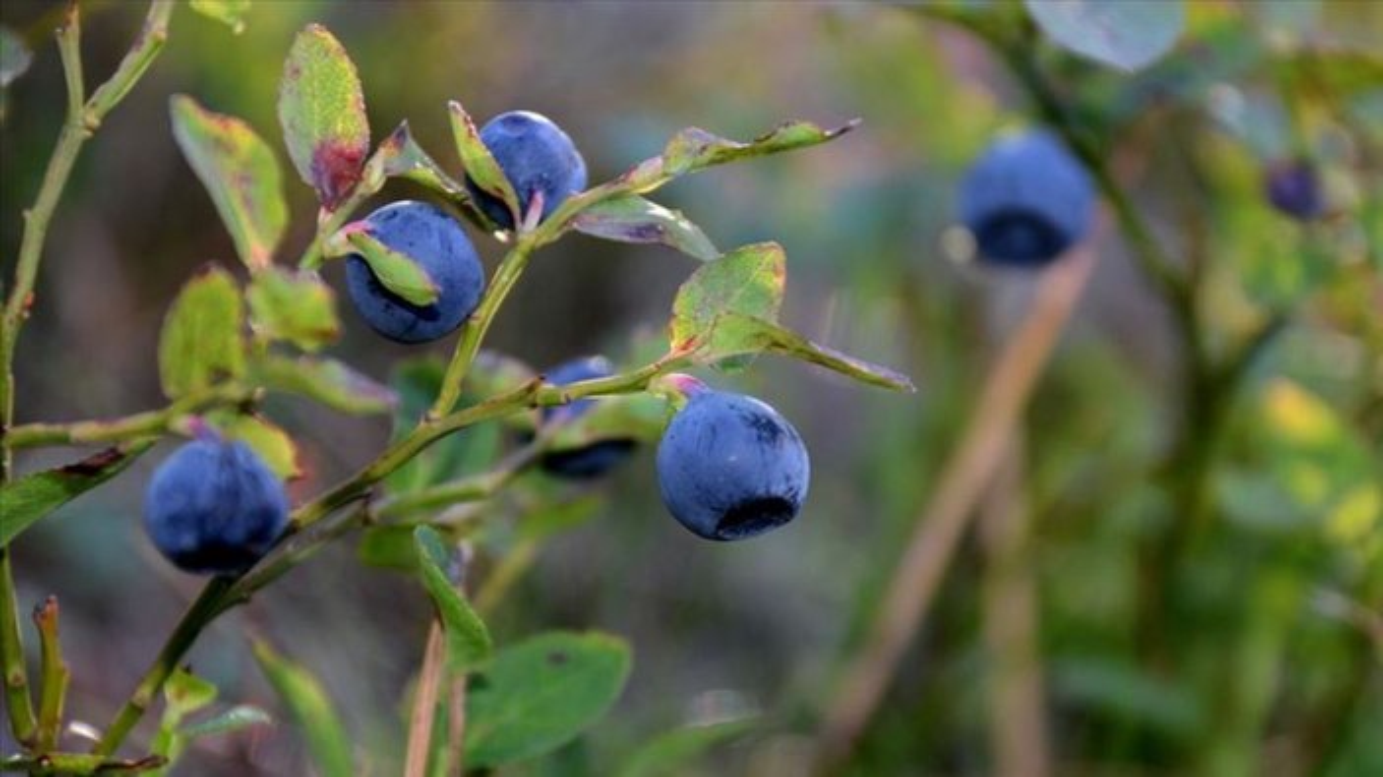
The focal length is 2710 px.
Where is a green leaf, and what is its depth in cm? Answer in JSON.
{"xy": [789, 345], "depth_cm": 13.7}
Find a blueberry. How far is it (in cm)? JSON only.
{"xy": [730, 467], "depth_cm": 14.0}
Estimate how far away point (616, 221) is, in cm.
14.6
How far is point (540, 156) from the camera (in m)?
0.147
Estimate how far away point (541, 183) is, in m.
0.148
